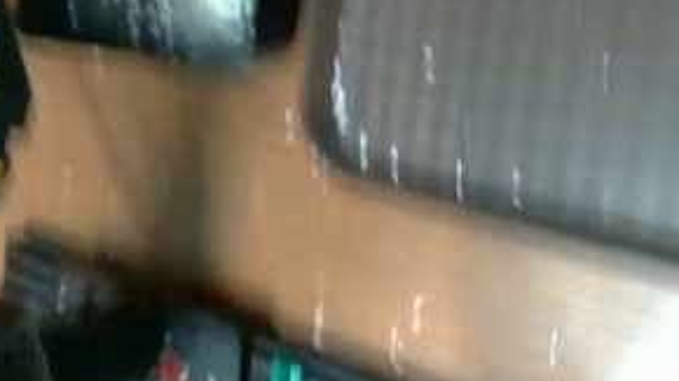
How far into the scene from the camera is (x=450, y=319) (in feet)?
1.308

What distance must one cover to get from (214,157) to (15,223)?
0.270 m

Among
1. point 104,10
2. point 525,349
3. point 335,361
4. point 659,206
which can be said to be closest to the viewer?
point 659,206

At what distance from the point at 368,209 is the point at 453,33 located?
0.110m

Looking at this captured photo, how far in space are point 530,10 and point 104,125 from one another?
1.186 feet

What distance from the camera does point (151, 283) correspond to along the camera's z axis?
0.567 m

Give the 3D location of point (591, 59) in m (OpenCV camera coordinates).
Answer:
(0.115, -0.059, 0.333)

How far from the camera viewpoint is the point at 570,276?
35.1cm

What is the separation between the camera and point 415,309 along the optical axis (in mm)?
413

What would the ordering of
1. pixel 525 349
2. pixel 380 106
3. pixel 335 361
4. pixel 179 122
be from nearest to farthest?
1. pixel 525 349
2. pixel 380 106
3. pixel 335 361
4. pixel 179 122

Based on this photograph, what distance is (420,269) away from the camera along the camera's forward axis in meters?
0.410

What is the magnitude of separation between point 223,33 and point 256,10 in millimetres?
52

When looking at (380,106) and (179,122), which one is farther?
(179,122)

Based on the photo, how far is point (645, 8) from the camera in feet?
1.030

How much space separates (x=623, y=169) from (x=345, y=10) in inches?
7.15

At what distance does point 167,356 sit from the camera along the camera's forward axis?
526 millimetres

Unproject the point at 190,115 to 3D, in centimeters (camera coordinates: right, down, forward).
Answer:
(-9.9, -5.2, 52.3)

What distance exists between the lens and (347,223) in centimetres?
44.1

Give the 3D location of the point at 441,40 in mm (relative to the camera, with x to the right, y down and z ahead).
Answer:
(53, -78, 385)

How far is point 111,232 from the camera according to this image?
0.596 m

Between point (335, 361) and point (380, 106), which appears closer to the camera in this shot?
point (380, 106)

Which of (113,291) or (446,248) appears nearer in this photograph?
(446,248)

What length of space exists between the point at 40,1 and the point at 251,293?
0.313 metres
